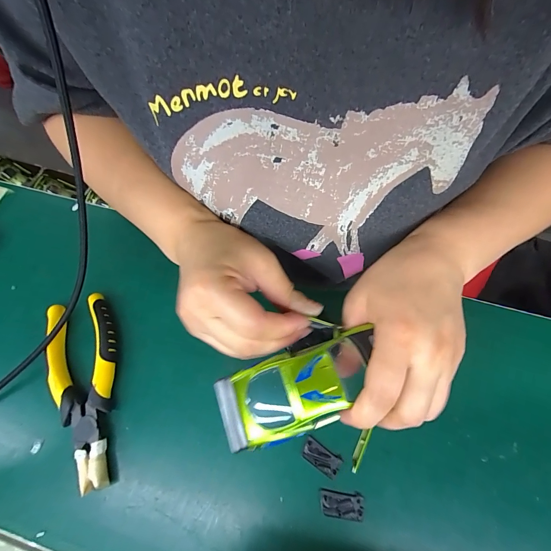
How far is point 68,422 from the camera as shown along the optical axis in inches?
10.58

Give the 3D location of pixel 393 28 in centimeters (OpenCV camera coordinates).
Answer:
(5.9, -12.3, 16.0)

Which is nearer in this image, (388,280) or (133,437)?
(388,280)

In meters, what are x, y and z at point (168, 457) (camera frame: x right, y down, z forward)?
(-0.090, 0.153, 0.269)

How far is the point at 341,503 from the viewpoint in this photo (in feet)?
0.833

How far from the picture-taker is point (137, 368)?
0.977 ft

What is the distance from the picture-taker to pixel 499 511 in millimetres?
254

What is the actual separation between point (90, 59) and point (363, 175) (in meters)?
0.189

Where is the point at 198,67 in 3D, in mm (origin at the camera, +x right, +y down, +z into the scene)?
(-45, -122, 188)

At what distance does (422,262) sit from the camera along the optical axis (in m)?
0.211

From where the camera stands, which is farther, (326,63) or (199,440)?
(199,440)

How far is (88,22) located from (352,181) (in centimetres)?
18.4

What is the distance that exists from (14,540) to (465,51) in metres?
0.443

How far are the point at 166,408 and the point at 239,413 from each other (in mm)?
120

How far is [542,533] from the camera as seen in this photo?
0.822ft

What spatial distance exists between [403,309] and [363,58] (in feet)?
0.466

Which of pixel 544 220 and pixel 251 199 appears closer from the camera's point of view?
pixel 251 199

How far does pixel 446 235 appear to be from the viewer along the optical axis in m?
0.224

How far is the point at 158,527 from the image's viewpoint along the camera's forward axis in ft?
0.821

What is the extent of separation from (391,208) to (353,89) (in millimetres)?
78

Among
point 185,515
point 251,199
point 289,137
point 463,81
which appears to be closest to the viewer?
point 463,81

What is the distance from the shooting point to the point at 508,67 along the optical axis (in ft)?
0.522

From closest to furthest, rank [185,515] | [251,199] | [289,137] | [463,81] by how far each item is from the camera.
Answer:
1. [463,81]
2. [289,137]
3. [251,199]
4. [185,515]
